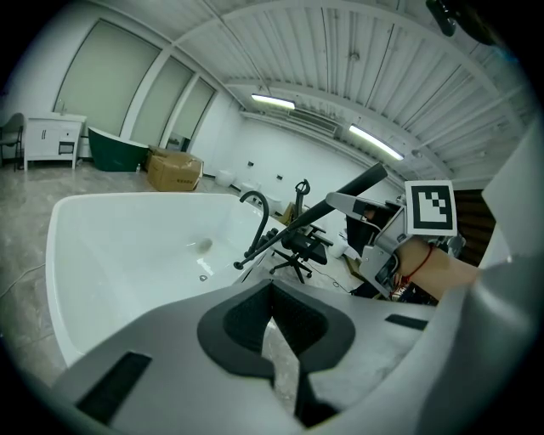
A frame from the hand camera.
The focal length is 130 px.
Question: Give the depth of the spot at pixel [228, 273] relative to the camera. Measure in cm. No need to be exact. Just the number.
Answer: 46

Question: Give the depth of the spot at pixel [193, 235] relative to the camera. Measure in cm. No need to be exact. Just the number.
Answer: 104

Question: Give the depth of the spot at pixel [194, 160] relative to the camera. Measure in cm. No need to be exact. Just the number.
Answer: 208

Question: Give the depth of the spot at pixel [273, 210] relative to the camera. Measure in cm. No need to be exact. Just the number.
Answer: 366

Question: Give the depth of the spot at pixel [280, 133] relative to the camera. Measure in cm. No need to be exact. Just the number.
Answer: 362

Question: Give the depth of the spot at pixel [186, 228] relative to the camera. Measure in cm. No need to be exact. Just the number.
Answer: 96

